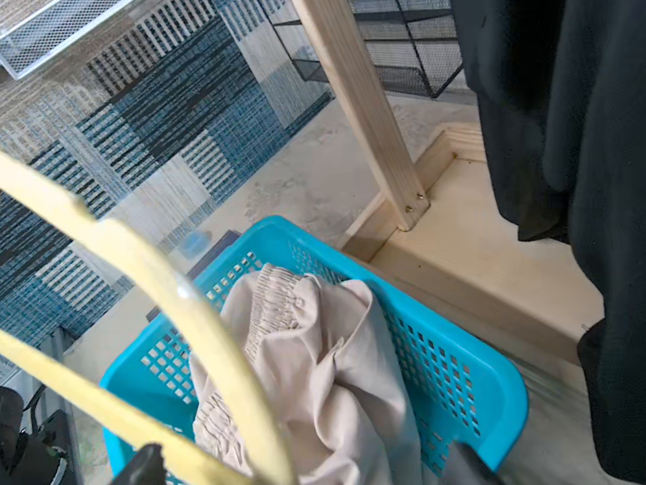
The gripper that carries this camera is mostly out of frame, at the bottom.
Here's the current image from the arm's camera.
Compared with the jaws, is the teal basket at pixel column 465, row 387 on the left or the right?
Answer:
right
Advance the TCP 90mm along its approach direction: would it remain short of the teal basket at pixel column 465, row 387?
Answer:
yep
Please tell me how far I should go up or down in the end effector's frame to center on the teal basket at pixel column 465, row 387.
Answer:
down 154mm
